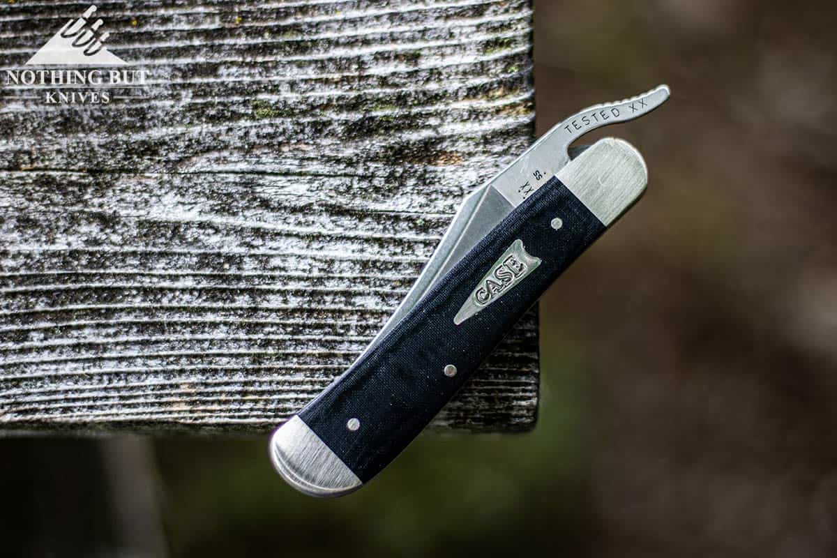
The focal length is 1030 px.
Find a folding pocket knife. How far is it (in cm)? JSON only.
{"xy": [467, 299], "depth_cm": 23.0}
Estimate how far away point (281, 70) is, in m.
0.235
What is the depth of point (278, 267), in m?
0.237
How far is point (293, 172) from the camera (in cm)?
23.7
